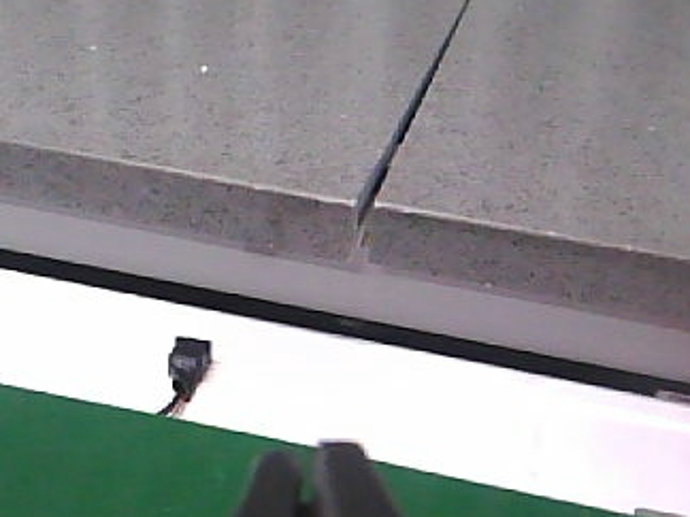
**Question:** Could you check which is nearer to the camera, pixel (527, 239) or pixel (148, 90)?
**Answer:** pixel (527, 239)

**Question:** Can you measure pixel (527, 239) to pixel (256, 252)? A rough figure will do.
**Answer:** 16 cm

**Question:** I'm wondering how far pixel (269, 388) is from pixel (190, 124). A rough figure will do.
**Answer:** 17 cm

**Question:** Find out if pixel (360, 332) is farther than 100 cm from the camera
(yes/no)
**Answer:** no

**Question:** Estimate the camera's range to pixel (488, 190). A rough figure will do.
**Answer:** 59 cm

